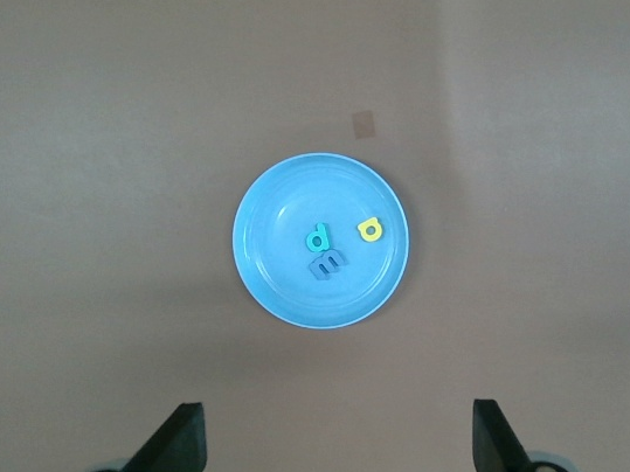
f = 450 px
### Can I get the width of the blue plate?
That'd be about 19.7 cm.

### How far from the camera would you say the blue plate is?
About 52.1 cm from the camera.

